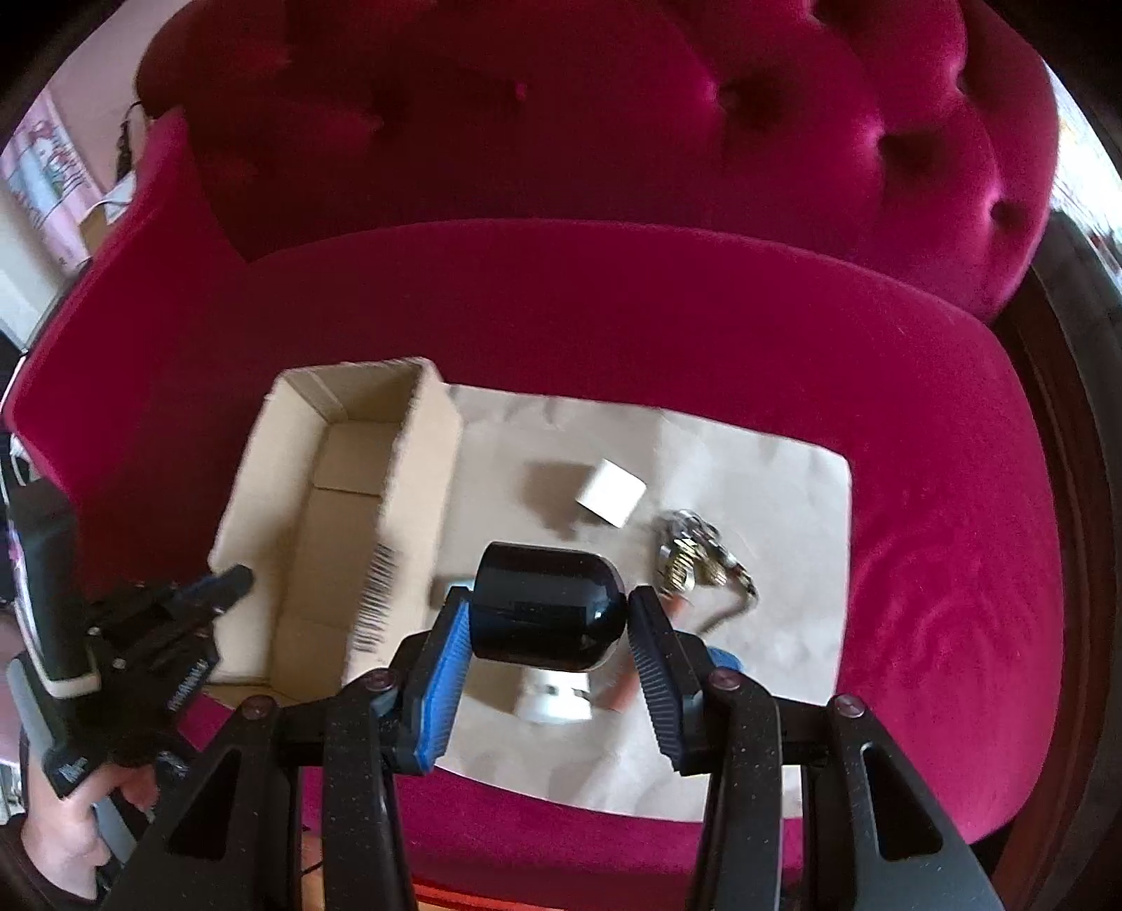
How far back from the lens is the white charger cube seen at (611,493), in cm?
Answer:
23.8 cm.
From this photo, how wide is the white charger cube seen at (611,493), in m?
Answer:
0.031 m.
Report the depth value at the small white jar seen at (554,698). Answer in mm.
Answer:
192 mm.
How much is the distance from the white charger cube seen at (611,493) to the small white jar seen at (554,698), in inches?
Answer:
4.5 in.
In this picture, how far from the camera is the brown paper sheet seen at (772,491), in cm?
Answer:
25.0 cm.
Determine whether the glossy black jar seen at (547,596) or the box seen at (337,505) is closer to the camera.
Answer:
The glossy black jar.
